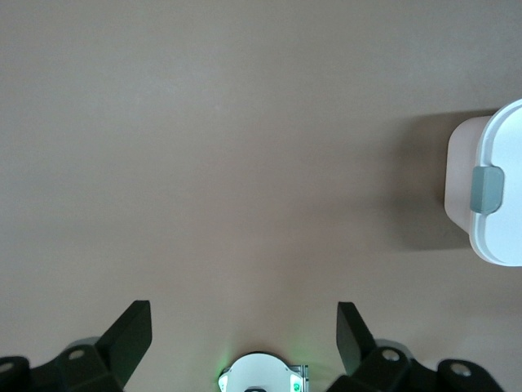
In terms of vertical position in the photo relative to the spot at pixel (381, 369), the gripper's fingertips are further up.
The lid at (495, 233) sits 44 centimeters from the gripper's fingertips.
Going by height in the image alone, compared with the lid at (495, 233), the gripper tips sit lower.
